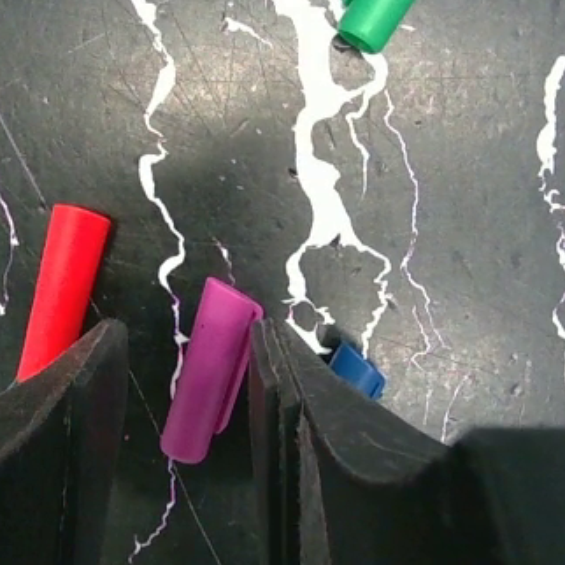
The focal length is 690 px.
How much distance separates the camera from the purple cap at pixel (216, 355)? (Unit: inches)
6 in

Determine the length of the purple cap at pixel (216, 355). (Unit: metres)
0.04 m

